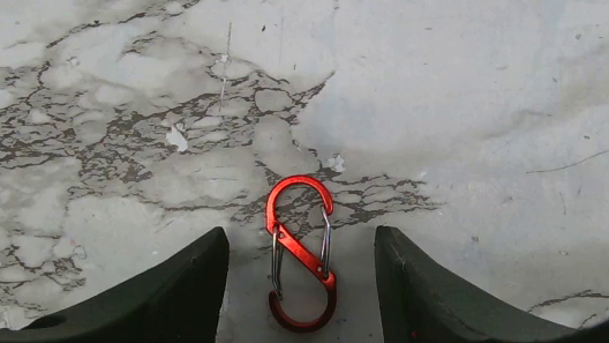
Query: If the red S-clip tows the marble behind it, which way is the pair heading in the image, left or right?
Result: Left
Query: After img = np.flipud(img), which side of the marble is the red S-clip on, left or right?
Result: Left
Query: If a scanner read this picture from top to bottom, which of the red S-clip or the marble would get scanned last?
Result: The red S-clip
